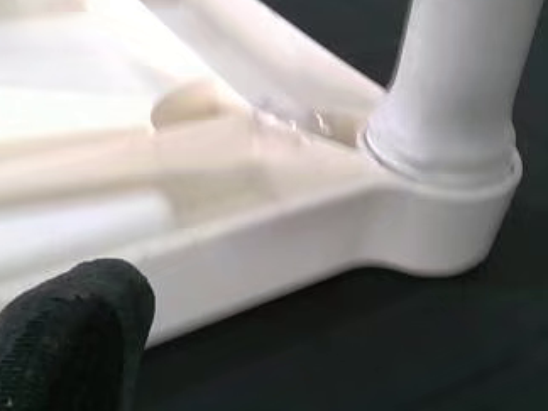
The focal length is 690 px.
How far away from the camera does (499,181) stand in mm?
207

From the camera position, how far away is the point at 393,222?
0.209 m

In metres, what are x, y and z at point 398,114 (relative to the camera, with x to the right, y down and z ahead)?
(0.037, -0.027, 0.204)

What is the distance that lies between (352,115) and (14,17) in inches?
6.92

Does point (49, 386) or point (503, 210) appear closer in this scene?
point (49, 386)

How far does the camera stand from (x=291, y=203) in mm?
193

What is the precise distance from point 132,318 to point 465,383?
126 mm

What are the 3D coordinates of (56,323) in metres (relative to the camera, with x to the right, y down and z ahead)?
(-0.023, 0.013, 0.076)

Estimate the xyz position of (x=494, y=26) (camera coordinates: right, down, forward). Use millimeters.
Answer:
(57, -46, 174)

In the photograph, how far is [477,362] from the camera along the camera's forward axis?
19.1 centimetres

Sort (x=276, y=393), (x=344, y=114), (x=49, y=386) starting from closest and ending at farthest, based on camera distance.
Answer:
(x=49, y=386) < (x=276, y=393) < (x=344, y=114)

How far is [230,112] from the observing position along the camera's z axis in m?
0.235

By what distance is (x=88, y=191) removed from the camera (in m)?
0.202

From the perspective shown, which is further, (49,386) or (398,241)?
(398,241)

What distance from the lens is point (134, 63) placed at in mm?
302

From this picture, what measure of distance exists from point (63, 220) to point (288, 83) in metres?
0.125

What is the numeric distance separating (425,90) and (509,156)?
0.037 meters

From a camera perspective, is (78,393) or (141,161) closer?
(78,393)

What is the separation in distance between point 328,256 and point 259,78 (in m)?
0.120

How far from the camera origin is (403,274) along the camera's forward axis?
21.8 centimetres

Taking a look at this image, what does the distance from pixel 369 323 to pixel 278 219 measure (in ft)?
0.138

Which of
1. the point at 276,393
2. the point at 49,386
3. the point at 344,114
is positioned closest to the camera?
the point at 49,386

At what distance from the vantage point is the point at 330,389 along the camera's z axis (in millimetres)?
182
